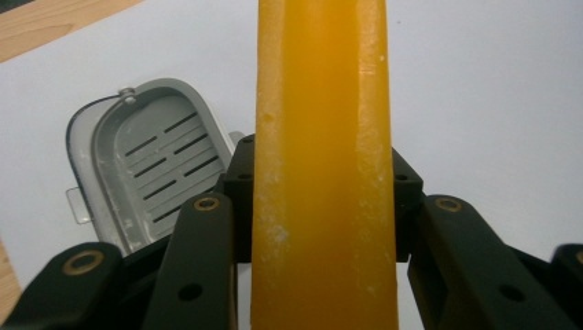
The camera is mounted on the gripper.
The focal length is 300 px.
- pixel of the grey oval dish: (147, 165)
